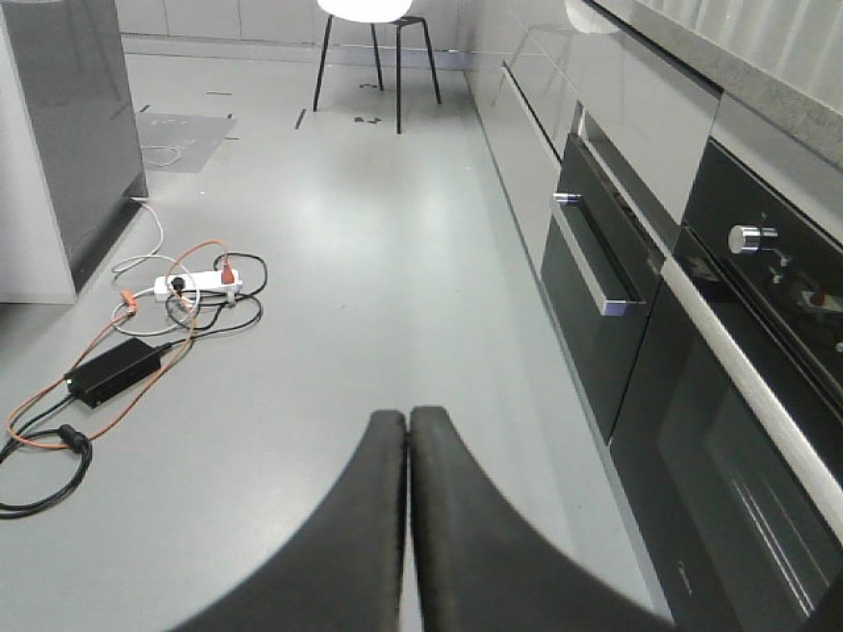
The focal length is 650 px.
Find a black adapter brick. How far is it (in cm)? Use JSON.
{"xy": [124, 365], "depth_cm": 140.9}
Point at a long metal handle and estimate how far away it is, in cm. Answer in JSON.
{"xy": [804, 460], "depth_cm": 59.5}
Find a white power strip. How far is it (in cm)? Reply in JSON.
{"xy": [206, 282], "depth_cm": 172.7}
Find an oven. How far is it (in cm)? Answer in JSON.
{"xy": [727, 444], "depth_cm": 80.3}
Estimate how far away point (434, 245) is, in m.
2.052
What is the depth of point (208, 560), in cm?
109.3
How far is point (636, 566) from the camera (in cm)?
112.0
